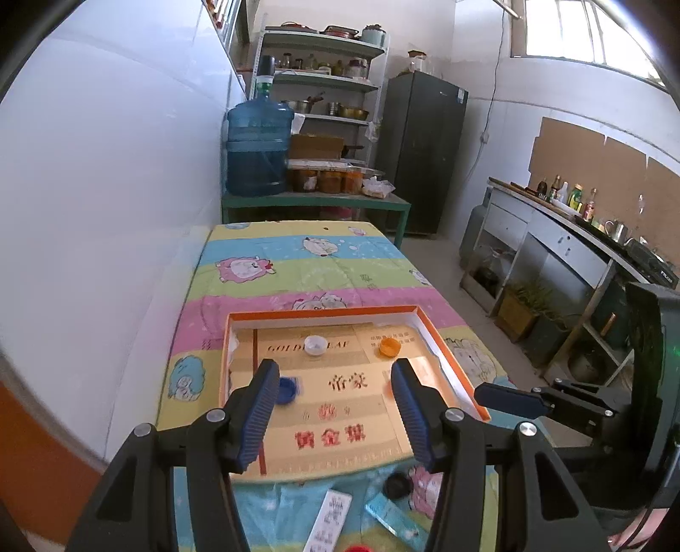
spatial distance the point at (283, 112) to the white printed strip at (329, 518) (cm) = 110.0
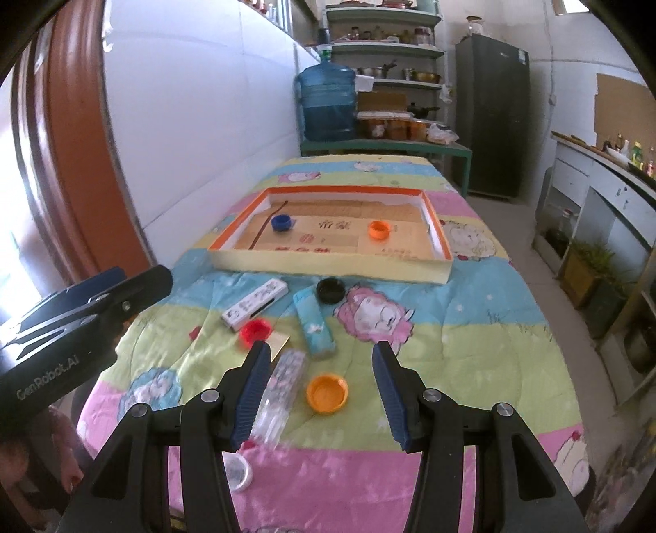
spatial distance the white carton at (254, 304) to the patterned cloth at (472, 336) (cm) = 22.0
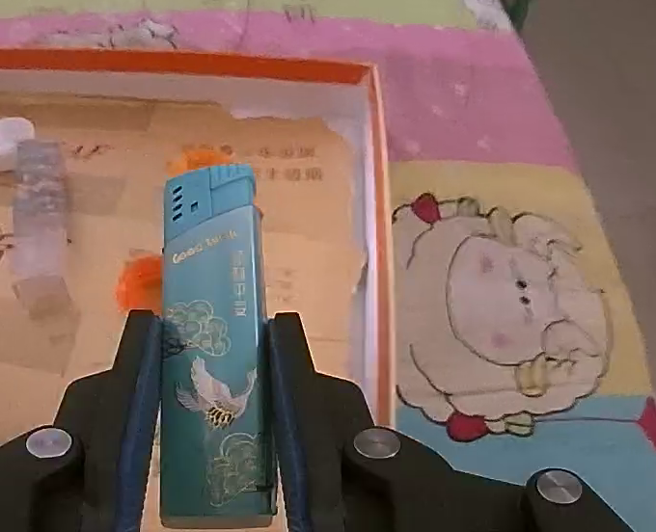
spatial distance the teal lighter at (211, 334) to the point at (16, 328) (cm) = 13.0
